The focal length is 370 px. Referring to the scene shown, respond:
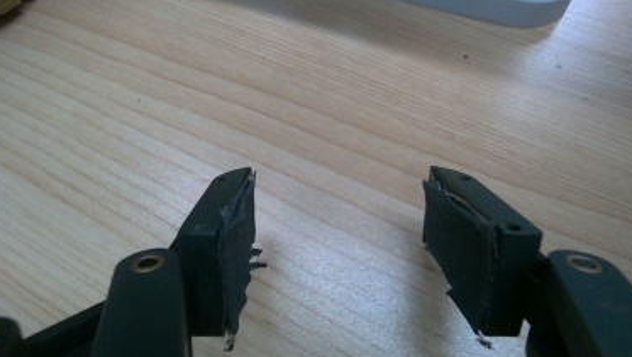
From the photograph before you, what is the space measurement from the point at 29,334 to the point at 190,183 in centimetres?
6.2

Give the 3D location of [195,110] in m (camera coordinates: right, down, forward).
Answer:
(-0.048, -0.027, 0.147)

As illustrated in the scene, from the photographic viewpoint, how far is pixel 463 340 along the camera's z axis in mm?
100

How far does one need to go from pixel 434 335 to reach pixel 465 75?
0.335 feet

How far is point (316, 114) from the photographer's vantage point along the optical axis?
0.469ft

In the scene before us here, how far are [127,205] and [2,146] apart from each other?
0.213ft

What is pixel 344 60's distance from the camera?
158mm

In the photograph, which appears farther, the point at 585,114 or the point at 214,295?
the point at 585,114

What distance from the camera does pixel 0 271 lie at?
0.115m

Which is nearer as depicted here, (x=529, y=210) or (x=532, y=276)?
(x=532, y=276)

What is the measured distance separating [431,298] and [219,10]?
0.161 metres

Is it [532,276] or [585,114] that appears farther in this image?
[585,114]

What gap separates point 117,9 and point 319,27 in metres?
0.106

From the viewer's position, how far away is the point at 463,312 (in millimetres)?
79

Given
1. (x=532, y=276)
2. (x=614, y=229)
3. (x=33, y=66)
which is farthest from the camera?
(x=33, y=66)

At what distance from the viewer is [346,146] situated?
0.135m

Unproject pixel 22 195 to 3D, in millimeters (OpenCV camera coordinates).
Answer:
(-105, 6, 129)

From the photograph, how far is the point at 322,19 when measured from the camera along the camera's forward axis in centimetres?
17.3

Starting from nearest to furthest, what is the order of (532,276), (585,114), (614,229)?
(532,276) → (614,229) → (585,114)

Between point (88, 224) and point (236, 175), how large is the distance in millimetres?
67

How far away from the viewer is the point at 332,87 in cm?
15.0

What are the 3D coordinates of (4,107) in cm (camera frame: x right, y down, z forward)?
(-13.3, -3.0, 15.3)

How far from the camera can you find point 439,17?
6.67 inches
